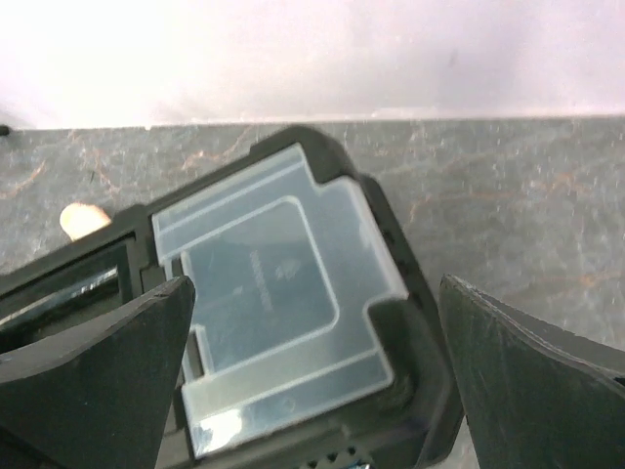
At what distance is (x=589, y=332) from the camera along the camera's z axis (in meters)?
0.344

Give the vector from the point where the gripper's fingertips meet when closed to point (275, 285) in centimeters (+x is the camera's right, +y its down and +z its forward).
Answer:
(-2.0, 0.9, 6.8)

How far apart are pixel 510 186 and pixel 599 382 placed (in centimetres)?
38.0

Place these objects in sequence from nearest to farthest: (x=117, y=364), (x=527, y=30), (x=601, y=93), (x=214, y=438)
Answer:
1. (x=117, y=364)
2. (x=214, y=438)
3. (x=527, y=30)
4. (x=601, y=93)

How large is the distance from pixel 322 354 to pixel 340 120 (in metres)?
0.352

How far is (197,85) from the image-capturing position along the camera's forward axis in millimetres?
492

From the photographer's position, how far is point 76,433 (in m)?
0.079

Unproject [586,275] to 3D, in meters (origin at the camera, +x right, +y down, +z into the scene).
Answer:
(0.237, 0.035, 0.359)

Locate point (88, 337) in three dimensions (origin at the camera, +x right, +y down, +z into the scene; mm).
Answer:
(-48, 22, 90)

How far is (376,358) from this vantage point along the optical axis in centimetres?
19.0

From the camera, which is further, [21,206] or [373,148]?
[21,206]

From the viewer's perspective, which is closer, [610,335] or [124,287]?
[124,287]

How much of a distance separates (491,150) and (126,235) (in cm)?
34.9

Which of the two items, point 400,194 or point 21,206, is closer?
point 400,194

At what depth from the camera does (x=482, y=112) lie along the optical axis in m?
0.437

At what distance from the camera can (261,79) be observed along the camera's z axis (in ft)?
1.510

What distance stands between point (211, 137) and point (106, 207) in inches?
6.63

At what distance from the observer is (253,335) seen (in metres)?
0.212

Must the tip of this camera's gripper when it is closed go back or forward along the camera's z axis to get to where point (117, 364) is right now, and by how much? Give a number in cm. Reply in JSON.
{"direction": "back", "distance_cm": 5.4}

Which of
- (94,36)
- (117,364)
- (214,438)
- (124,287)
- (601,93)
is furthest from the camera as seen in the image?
(94,36)

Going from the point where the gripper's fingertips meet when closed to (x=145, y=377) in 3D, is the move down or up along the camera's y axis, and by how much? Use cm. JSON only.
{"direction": "down", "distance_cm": 2.0}

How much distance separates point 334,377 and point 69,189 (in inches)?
21.64

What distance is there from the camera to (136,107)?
0.558 meters

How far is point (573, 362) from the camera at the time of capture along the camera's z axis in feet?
0.240

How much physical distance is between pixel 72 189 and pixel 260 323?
1.648 ft

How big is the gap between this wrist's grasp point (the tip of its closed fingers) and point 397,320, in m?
0.062

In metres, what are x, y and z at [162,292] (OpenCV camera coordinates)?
(-0.045, 0.017, 0.126)
